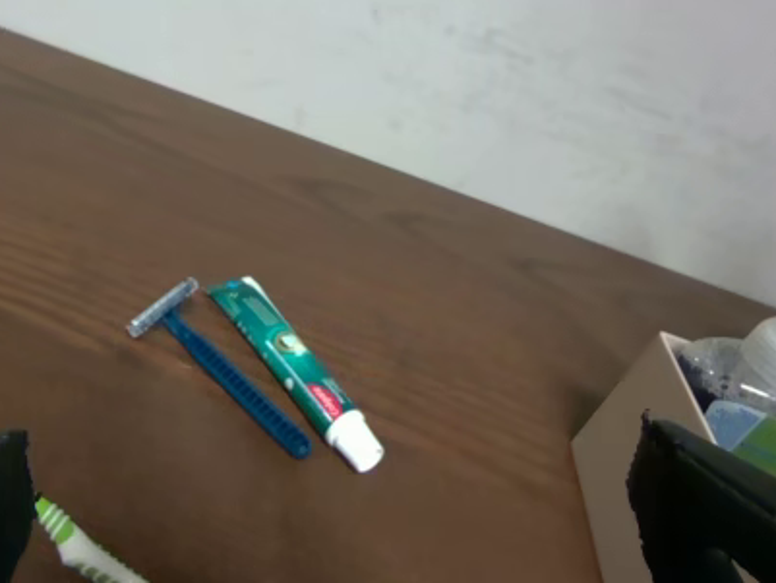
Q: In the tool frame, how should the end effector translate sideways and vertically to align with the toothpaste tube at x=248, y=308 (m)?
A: left 0.04, down 0.12
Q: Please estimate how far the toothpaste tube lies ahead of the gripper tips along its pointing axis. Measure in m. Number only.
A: 0.23
